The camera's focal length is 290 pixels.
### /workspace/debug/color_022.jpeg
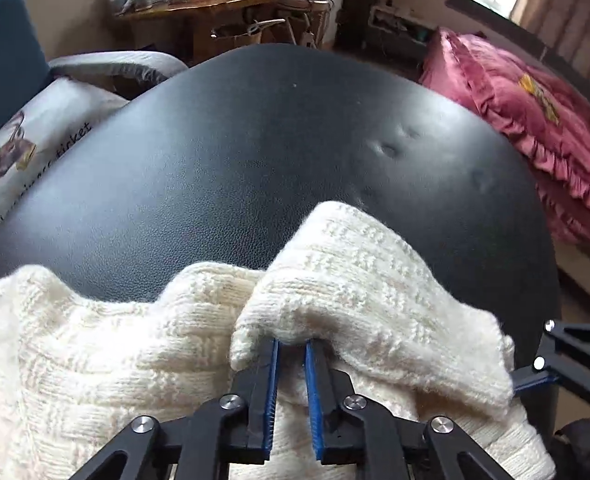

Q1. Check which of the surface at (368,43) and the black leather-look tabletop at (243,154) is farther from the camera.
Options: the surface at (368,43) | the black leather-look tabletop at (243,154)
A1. the surface at (368,43)

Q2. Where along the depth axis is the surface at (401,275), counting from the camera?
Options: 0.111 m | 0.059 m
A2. 0.111 m

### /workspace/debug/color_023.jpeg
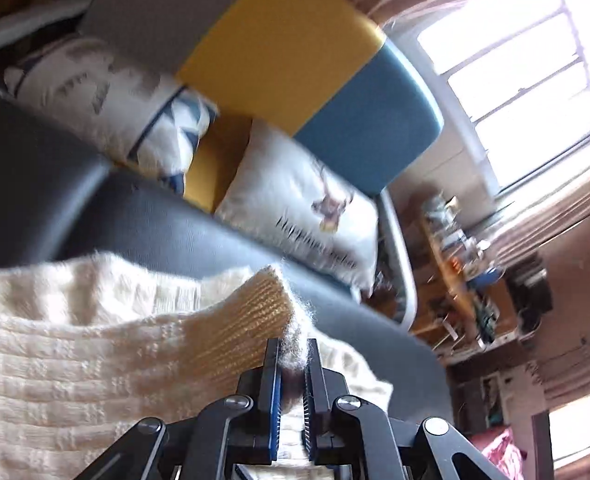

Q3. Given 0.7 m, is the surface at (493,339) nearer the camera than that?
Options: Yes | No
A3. No

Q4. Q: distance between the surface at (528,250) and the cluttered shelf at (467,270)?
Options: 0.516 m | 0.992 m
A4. 0.516 m

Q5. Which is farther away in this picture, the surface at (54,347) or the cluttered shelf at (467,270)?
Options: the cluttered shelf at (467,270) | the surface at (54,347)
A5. the cluttered shelf at (467,270)

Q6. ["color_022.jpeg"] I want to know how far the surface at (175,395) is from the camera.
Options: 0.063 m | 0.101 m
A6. 0.101 m

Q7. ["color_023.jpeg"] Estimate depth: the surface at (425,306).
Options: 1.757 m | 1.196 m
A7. 1.196 m

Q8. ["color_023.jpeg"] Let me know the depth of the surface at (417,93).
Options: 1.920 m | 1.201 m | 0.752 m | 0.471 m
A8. 0.752 m

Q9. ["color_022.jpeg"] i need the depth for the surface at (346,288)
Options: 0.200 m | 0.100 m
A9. 0.100 m

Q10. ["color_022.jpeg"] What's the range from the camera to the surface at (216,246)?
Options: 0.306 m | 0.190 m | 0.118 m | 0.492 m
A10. 0.190 m

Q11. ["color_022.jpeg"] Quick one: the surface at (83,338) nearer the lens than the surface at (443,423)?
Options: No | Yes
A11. No

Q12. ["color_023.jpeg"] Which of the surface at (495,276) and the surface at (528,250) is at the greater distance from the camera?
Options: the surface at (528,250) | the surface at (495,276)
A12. the surface at (495,276)

